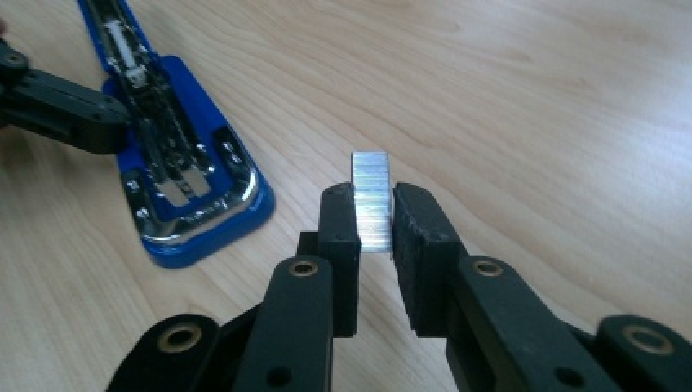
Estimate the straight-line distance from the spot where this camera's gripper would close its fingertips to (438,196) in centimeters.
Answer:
5.8

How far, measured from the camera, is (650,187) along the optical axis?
0.157 m

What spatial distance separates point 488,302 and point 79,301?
15.8 cm

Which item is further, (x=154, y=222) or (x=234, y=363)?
(x=154, y=222)

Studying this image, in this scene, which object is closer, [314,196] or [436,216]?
[436,216]

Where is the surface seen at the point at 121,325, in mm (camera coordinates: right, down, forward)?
(-87, 50, 136)

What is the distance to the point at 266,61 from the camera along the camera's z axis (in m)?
0.223

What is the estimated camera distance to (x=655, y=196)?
0.154 meters

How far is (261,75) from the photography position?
8.46 inches

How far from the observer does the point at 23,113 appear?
5.66 inches

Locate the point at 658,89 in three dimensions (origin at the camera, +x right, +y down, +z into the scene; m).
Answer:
(0.169, -0.057, 0.190)

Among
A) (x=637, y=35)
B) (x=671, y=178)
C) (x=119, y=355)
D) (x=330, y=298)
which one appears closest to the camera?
(x=330, y=298)

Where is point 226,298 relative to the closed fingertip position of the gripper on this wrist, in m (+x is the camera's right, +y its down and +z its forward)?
(-0.056, 0.034, 0.028)

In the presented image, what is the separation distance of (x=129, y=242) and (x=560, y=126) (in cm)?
21.4

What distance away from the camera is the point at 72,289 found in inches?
5.73

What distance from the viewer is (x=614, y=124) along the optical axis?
0.178 m

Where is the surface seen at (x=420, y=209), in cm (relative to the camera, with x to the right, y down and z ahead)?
(1.8, 0.3, 8.4)

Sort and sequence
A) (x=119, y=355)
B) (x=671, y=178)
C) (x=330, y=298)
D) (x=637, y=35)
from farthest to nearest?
(x=637, y=35) > (x=671, y=178) > (x=119, y=355) > (x=330, y=298)

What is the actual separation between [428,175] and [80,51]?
249mm

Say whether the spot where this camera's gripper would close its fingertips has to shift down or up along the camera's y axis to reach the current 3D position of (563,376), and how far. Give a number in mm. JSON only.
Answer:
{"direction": "down", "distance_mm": 18}

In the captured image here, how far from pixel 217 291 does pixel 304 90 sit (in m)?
0.121

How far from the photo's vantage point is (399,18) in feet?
0.789

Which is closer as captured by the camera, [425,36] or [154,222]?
[154,222]

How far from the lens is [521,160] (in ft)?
0.554

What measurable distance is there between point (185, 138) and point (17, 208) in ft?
0.330

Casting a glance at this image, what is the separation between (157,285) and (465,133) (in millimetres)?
158

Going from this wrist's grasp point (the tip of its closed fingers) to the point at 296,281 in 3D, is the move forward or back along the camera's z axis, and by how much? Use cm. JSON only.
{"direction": "back", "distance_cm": 4.7}
